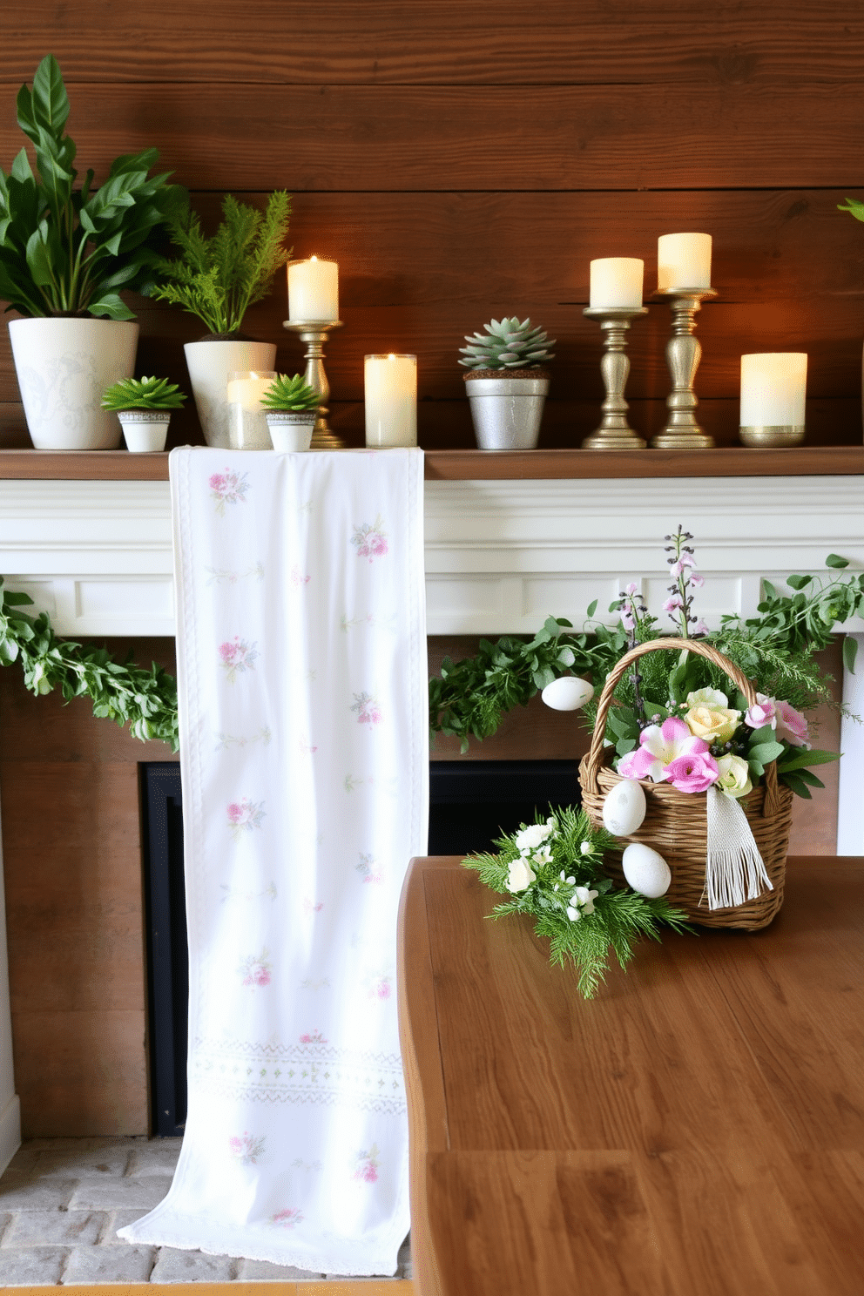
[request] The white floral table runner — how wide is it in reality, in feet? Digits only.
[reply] 1.2
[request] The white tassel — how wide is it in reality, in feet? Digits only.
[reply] 0.2
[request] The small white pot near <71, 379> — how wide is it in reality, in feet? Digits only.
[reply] 0.6
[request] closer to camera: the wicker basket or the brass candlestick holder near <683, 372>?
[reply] wicker basket
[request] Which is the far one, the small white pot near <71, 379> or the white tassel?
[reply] small white pot
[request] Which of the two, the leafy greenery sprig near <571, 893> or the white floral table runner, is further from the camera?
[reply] white floral table runner
